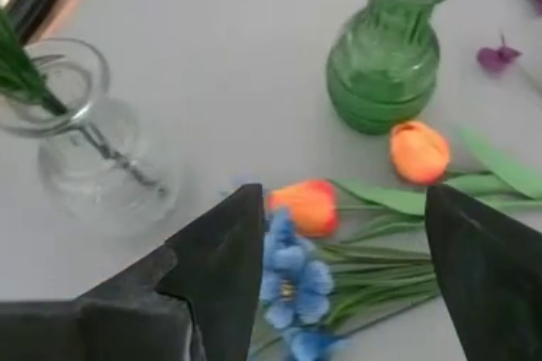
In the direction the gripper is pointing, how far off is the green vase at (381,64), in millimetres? around 171 mm
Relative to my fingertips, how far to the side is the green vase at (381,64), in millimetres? 36 mm right
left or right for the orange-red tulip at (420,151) right
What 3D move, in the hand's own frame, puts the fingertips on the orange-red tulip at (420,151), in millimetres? 66 mm right / 63 mm down / 182 mm forward
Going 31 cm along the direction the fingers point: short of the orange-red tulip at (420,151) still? no
